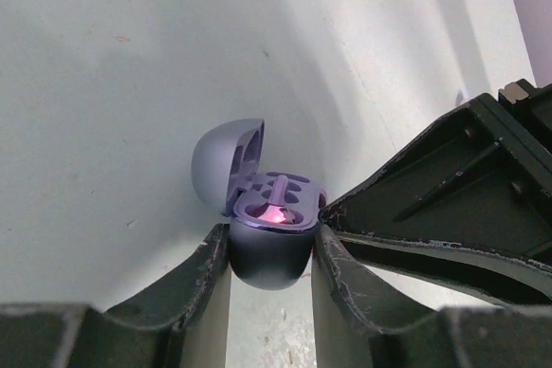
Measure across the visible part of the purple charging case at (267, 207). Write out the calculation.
True size ≈ 5.4 cm
Endpoints: (227, 123), (300, 275)
Size in the image = sqrt((300 - 227)^2 + (275 - 123)^2) = 169 px
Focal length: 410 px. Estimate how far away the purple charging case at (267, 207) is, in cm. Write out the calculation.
Depth = focal length * true size / size in the image = 410 * 5.4 / 169 = 13.1 cm
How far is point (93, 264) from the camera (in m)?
0.128
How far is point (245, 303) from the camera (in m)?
0.167
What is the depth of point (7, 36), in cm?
11.9
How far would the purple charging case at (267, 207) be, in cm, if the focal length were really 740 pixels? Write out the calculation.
Depth = focal length * true size / size in the image = 740 * 5.4 / 169 = 23.6 cm
